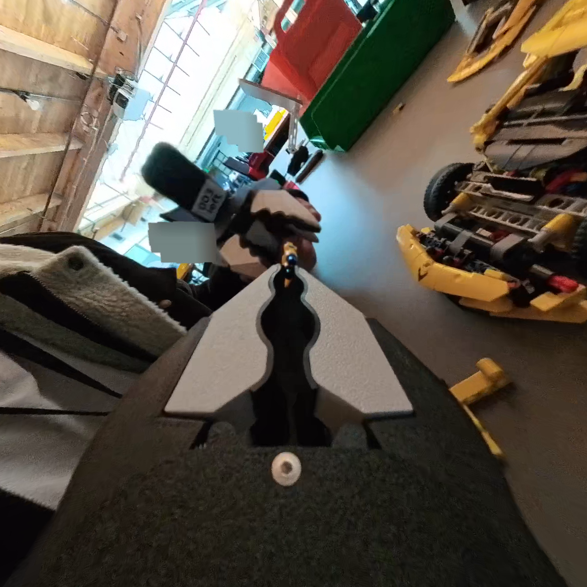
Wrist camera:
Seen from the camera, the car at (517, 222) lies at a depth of 139 millimeters.
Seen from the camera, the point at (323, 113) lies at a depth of 479 millimeters.
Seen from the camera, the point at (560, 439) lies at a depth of 101 millimeters.
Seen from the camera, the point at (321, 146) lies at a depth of 586 millimeters.
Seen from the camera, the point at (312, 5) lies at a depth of 832 millimeters.
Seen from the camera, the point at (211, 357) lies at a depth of 79 millimeters.
